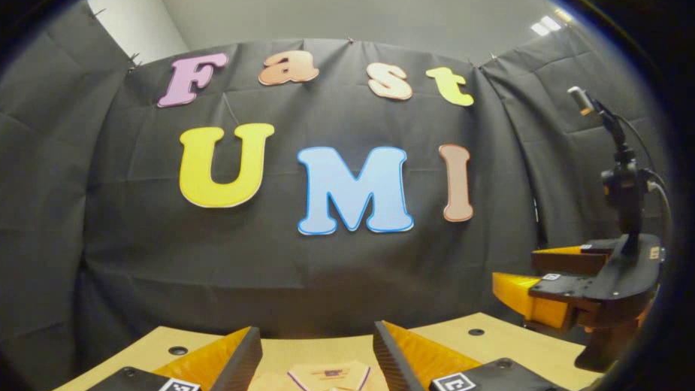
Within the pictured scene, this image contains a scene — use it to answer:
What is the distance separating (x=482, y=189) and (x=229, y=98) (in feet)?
3.42

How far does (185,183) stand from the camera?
70.3cm

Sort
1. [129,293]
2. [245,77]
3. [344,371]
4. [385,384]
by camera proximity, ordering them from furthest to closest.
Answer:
[245,77]
[129,293]
[344,371]
[385,384]

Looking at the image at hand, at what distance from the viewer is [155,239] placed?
62.7 centimetres

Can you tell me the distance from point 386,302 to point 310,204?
0.44 meters

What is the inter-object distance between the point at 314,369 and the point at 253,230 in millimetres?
493

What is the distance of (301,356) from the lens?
0.48 meters

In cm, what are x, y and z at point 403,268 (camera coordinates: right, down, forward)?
(19.0, 26.5, 73.7)

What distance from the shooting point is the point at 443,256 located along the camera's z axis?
762 millimetres

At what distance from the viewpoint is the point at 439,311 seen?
72.5cm

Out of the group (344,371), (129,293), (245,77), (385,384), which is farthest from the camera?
(245,77)

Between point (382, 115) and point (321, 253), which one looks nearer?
point (321, 253)

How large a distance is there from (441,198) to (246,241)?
0.66m

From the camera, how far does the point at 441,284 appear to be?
0.74m

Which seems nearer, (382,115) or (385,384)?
(385,384)

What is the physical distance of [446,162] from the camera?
2.645ft

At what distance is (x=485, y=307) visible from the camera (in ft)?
2.42

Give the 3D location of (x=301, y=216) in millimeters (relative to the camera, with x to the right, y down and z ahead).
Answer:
(-141, 72, 728)

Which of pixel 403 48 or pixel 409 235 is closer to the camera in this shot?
pixel 409 235

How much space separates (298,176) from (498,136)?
81.8cm

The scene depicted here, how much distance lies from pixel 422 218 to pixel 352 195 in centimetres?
24.7

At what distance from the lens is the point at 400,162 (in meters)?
0.80

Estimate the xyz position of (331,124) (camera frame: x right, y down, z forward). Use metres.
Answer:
(-0.049, -0.287, 0.820)
